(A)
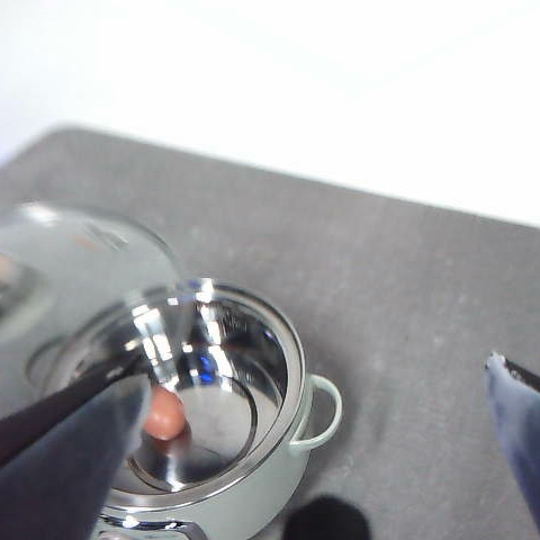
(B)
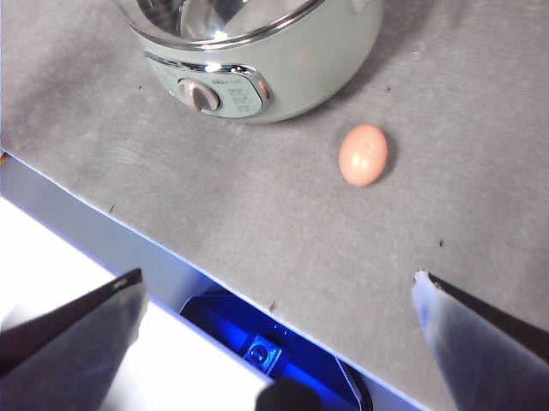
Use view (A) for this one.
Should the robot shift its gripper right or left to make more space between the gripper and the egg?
Right.
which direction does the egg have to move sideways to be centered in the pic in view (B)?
Left.
